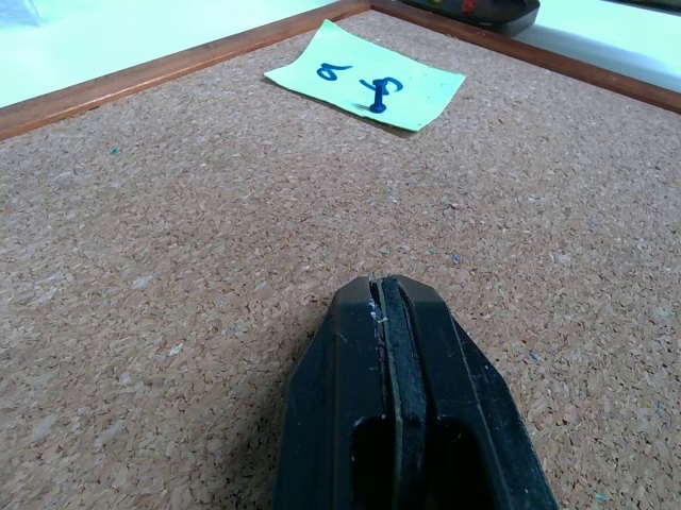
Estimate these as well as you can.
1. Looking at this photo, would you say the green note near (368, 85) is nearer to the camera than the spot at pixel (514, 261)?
nope
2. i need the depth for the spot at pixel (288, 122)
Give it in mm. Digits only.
168
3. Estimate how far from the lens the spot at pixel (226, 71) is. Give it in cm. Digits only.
20
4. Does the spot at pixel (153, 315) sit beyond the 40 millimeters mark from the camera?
yep
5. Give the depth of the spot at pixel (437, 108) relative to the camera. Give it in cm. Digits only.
18
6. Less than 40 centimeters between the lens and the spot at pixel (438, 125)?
yep
